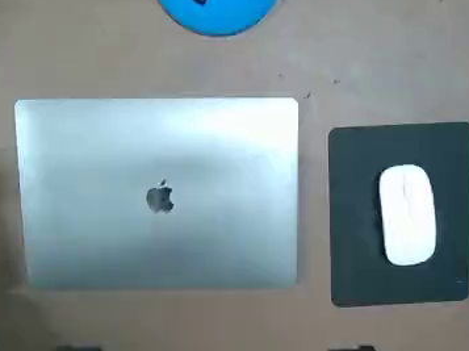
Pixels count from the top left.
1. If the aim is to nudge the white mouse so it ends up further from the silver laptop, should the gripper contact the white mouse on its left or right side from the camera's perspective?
left
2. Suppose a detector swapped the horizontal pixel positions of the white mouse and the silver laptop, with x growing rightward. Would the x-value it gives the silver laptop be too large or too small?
too large
